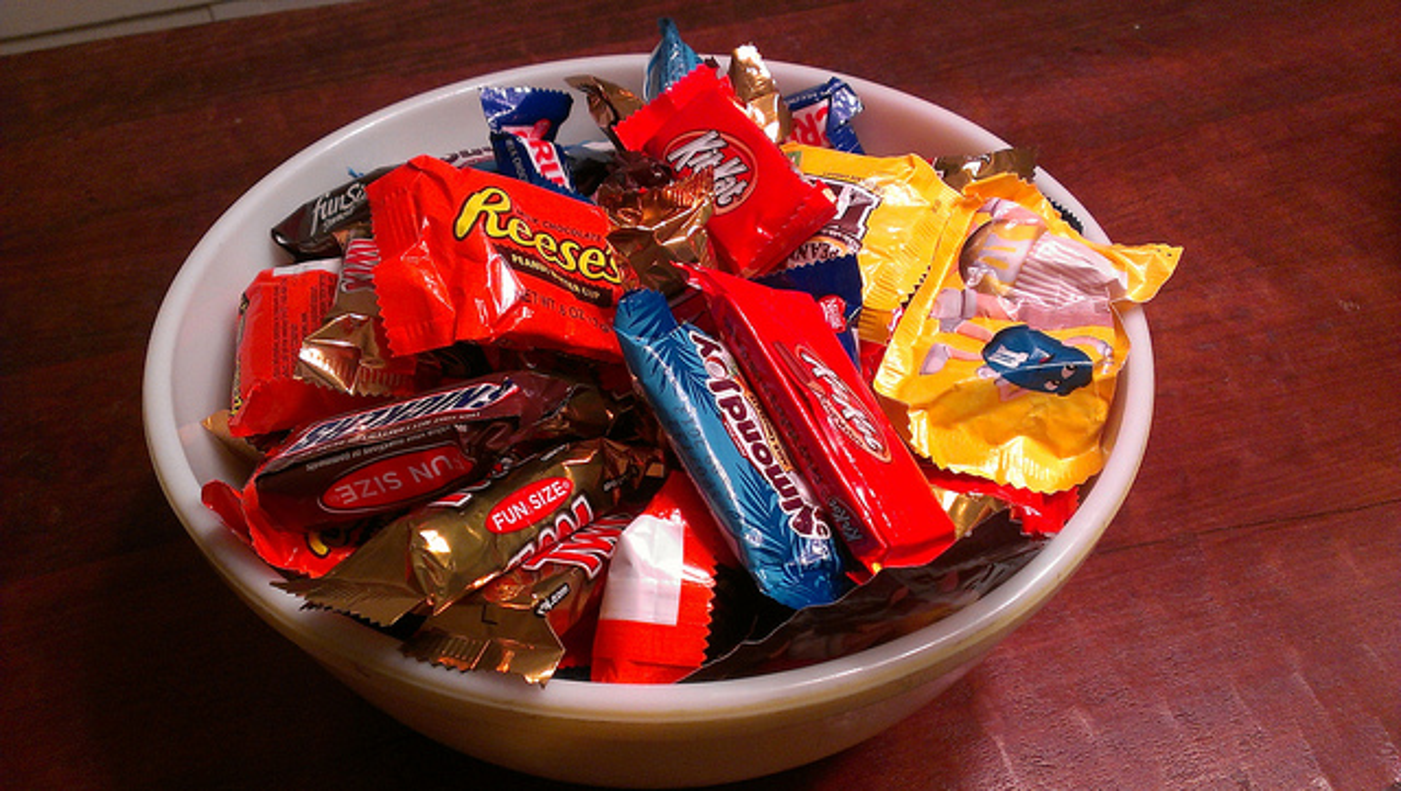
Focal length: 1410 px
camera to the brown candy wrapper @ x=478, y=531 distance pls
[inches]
13 inches
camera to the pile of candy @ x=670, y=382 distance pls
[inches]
13 inches
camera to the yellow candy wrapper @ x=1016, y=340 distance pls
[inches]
14 inches
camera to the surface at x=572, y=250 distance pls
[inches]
15 inches
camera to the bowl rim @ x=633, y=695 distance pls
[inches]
11 inches
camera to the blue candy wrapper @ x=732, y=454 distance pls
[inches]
13 inches
